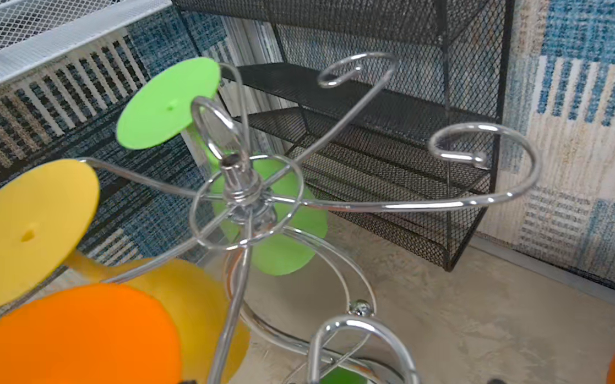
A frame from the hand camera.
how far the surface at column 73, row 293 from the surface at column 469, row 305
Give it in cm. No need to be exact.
distance from the surface at column 73, row 293 to the surface at column 469, row 305 is roughly 43 cm
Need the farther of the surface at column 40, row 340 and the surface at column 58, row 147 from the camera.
Looking at the surface at column 40, row 340 and the surface at column 58, row 147, the one further back is the surface at column 58, row 147.
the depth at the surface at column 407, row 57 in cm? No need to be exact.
In this image, the depth of the surface at column 407, row 57 is roughly 45 cm.
